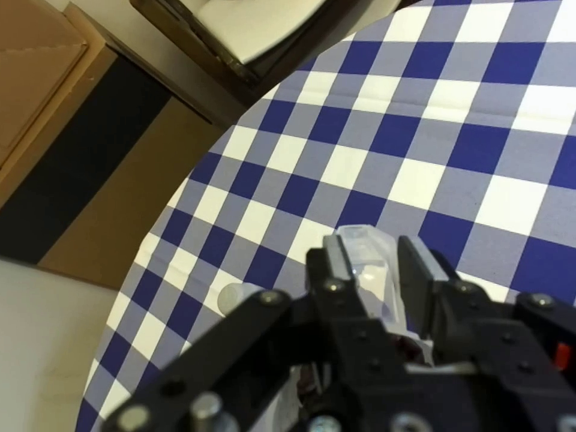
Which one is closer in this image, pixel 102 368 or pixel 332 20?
pixel 102 368

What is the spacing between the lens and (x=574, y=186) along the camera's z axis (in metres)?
0.333

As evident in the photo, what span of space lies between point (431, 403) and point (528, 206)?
1.040ft

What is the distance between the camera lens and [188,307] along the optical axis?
20.48 inches

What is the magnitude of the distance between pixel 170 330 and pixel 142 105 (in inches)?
24.99

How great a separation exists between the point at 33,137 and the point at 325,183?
727 mm

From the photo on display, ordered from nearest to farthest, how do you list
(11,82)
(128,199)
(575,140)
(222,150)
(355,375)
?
(355,375) < (575,140) < (222,150) < (11,82) < (128,199)

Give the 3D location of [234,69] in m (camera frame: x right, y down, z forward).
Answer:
(-0.111, -0.304, 0.915)

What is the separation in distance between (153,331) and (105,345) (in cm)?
9.3

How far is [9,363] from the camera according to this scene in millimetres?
824

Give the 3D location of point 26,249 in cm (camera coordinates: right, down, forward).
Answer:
(-61.9, 8.0, 104.6)

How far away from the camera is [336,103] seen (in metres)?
0.502

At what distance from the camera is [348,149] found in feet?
1.541

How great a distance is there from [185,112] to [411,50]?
0.707m

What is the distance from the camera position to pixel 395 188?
1.379 feet

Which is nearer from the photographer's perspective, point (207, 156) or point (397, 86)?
point (397, 86)

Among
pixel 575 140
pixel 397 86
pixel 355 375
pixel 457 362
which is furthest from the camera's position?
pixel 397 86

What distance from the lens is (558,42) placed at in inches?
14.96

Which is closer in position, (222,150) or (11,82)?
(222,150)

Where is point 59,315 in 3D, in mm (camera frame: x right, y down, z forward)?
(-542, 237, 1045)

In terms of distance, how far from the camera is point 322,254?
0.157 m

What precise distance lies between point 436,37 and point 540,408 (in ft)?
1.477

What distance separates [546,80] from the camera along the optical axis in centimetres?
37.4
